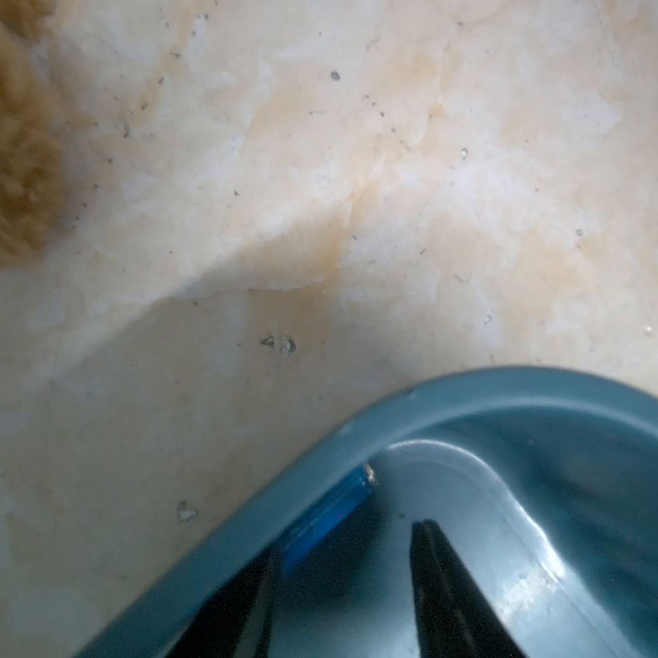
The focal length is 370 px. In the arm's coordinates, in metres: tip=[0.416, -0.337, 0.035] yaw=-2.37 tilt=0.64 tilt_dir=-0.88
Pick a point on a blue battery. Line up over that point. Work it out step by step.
Blue battery: pixel (327, 518)
Spot straight below the gripper: (354, 522)
Error right in the picture ≈ -0.008 m
Error up in the picture ≈ 0.002 m
Picture right, in the arm's axes = (cos(yaw), sin(yaw)) = (cos(-2.37), sin(-2.37)) = (-0.717, -0.697)
Picture up, in the arm's axes = (-sin(yaw), cos(yaw)) = (0.697, -0.717)
Move = error right * picture right + error up * picture up = -0.008 * (-0.717, -0.697) + 0.002 * (0.697, -0.717) = (0.007, 0.004) m
Target = tip + move = (0.416, -0.337) + (0.007, 0.004) = (0.423, -0.333) m
Length of the move = sqrt(0.007^2 + 0.004^2) = 0.008 m
Lined up to begin with (within 0.02 m)? 0.008 < 0.02, so yes
